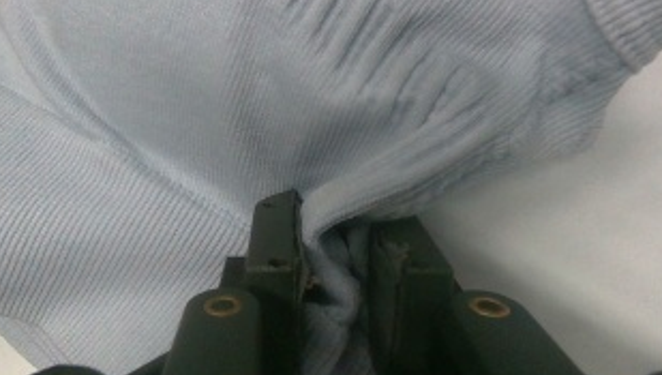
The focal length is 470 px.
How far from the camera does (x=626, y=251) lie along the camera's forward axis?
0.13 metres

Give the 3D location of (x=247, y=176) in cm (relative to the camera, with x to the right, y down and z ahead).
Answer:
(-2.0, -0.3, 11.1)

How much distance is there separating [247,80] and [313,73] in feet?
0.05

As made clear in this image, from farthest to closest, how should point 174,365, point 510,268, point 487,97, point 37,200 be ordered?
point 510,268 → point 37,200 → point 487,97 → point 174,365

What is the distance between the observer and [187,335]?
62 mm

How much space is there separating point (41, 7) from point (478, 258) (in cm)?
13.7

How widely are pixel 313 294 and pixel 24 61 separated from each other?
10.8 cm

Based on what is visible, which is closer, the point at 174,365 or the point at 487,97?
the point at 174,365

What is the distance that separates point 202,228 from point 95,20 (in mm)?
67

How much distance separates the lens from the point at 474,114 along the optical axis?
0.284ft

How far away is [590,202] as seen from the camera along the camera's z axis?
134 mm

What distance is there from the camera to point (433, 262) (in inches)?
3.10

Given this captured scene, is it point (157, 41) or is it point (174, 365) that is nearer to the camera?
point (174, 365)

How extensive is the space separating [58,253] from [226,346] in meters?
0.07

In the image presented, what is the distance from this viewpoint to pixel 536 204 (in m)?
0.14

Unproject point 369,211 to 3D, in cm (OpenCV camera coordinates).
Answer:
(0.7, 0.5, 9.2)

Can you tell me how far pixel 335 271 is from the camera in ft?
0.30

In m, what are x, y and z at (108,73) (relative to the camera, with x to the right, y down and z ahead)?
(-0.057, -0.029, 0.115)

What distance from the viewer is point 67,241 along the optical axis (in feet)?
0.36

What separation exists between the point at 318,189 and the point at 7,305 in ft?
0.29

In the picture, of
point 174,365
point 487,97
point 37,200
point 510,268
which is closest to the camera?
point 174,365

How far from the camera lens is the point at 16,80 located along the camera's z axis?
132mm

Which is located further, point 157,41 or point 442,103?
point 157,41
